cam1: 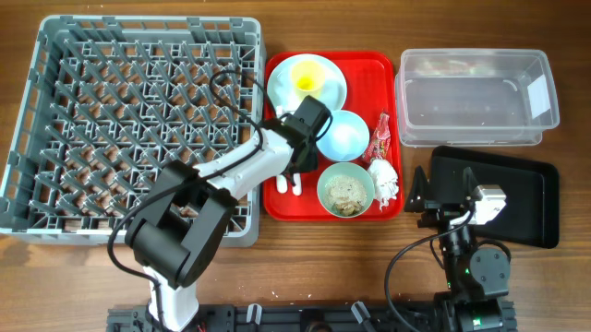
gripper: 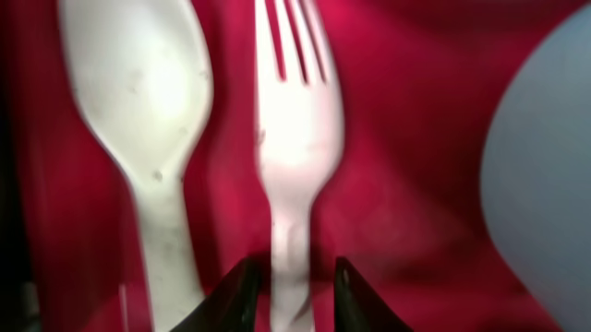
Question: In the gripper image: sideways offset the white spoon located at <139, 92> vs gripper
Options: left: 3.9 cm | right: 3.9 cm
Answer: left: 3.9 cm

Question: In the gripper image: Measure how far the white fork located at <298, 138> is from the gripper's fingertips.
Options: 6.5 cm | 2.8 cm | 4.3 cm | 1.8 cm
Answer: 4.3 cm

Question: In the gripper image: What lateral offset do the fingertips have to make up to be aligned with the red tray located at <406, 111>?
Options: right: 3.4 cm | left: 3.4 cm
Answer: right: 3.4 cm

